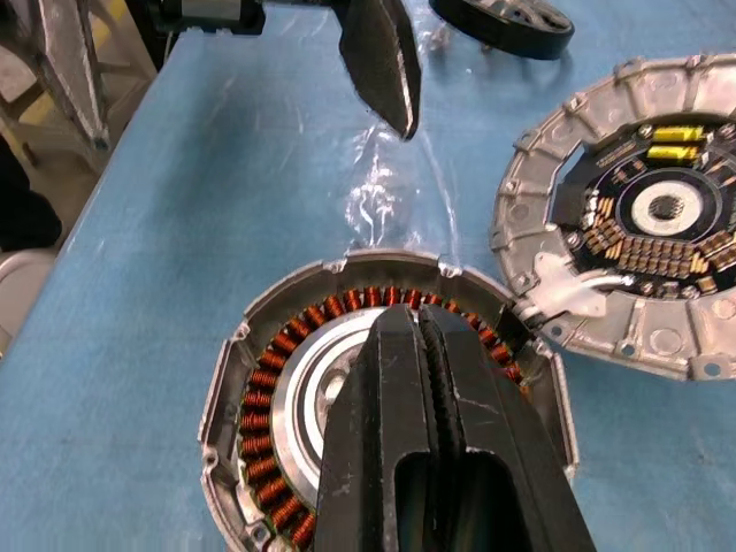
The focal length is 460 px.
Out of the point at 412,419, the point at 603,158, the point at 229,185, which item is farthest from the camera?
the point at 229,185

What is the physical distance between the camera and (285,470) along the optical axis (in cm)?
11.1

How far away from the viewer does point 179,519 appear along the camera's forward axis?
0.427 ft

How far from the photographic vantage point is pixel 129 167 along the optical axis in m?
0.218

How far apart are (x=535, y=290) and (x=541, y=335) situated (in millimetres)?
12

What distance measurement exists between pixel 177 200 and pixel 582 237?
0.163 meters

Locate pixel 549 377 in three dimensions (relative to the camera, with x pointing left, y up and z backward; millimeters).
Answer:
(-49, -26, -119)

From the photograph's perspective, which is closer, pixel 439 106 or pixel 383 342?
pixel 383 342

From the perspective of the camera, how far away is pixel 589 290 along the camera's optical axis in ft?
0.394

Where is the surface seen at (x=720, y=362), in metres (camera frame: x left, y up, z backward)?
(-0.080, -0.019, -0.100)

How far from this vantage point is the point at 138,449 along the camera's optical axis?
142 mm

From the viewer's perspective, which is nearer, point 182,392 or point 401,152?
point 182,392

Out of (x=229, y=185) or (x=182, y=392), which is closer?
(x=182, y=392)

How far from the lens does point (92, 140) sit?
107mm

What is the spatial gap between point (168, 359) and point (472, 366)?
0.121m

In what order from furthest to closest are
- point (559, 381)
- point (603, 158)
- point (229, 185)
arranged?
point (229, 185) > point (603, 158) > point (559, 381)

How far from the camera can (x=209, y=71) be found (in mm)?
261

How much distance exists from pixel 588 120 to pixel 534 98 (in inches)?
4.41

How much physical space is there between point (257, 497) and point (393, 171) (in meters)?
0.146

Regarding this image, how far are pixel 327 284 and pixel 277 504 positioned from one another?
2.42 inches

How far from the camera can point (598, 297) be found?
11.8cm

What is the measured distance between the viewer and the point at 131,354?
16.0 cm

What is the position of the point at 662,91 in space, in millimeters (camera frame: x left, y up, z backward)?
(-86, 53, -127)
